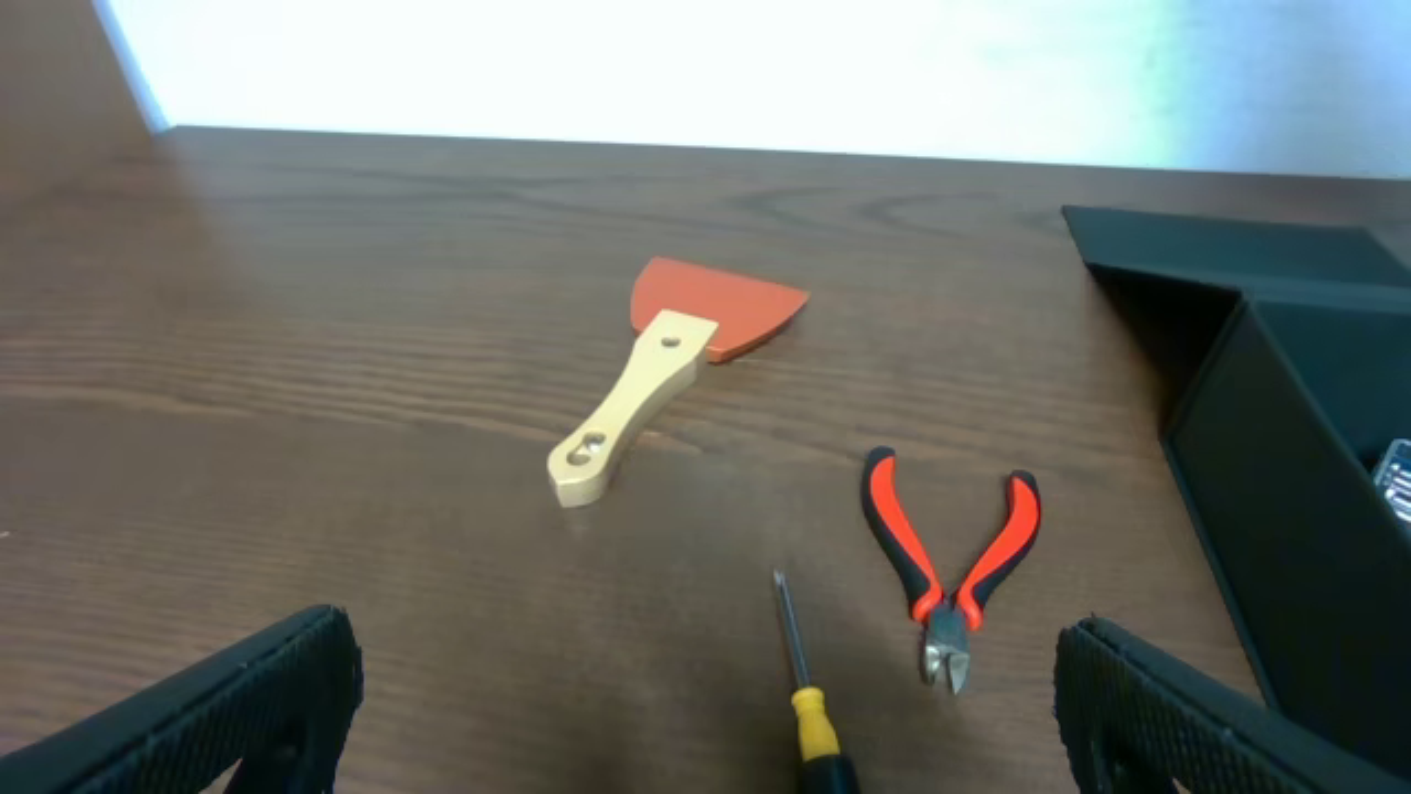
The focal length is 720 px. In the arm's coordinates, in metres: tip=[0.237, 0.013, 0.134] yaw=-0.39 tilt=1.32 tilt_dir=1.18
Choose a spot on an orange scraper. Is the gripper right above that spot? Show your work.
Orange scraper: pixel (708, 312)
Where the gripper would land: below the picture
Offset right in the picture ≈ 0.000 m
Offset up in the picture ≈ 0.274 m
Picture right, in the arm's axes = (cos(yaw), sin(yaw)) = (cos(-0.39), sin(-0.39)) = (0.925, -0.380)
Picture up, in the arm's axes = (-sin(yaw), cos(yaw)) = (0.380, 0.925)
Move = offset right · picture right + offset up · picture up = 0.000 · (0.925, -0.380) + 0.274 · (0.380, 0.925) = (0.104, 0.253) m
New position = tip + move = (0.237, 0.013) + (0.104, 0.253) = (0.341, 0.266) m
Distance to move = √(0.104² + 0.253²) = 0.274 m
Lined up (within 0.02 m)? 0.274 ≥ 0.02, so no
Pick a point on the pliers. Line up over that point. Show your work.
Pliers: pixel (953, 616)
Where the gripper would land: below the picture
Offset right in the picture ≈ 0.088 m
Offset up in the picture ≈ 0.091 m
Picture right, in the arm's axes = (cos(yaw), sin(yaw)) = (cos(-0.39), sin(-0.39)) = (0.925, -0.380)
Picture up, in the arm's axes = (-sin(yaw), cos(yaw)) = (0.380, 0.925)
Move = offset right · picture right + offset up · picture up = 0.088 · (0.925, -0.380) + 0.091 · (0.380, 0.925) = (0.116, 0.051) m
New position = tip + move = (0.237, 0.013) + (0.116, 0.051) = (0.353, 0.064) m
Distance to move = √(0.116² + 0.051²) = 0.127 m
Lined up before moving (within 0.02 m)? 0.127 ≥ 0.02, so no
